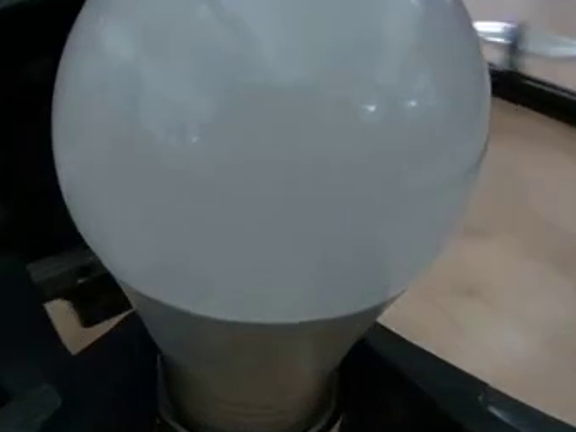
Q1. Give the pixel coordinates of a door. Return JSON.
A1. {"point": null}

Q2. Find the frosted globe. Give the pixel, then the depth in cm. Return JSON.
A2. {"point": [274, 120], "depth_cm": 6}

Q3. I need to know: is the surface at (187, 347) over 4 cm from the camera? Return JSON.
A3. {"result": true}

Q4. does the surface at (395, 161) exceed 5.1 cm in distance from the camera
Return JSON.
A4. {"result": true}

